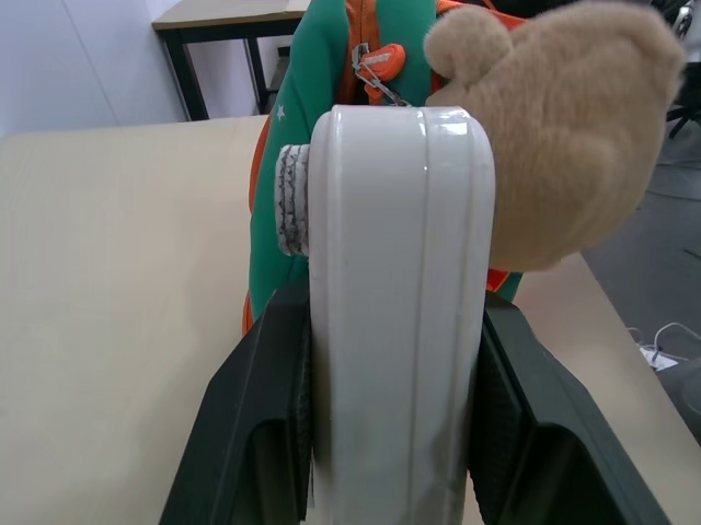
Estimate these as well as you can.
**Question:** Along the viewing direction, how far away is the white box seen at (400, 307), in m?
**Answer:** roughly 0.064 meters

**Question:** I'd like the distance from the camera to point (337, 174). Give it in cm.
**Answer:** roughly 6.3 centimeters

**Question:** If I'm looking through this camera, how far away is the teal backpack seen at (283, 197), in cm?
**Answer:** roughly 7.4 centimeters

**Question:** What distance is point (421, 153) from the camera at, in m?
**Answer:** roughly 0.064 meters

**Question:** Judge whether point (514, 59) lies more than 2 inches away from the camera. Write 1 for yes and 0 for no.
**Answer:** 1

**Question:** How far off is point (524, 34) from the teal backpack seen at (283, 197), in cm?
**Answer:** roughly 8.5 centimeters

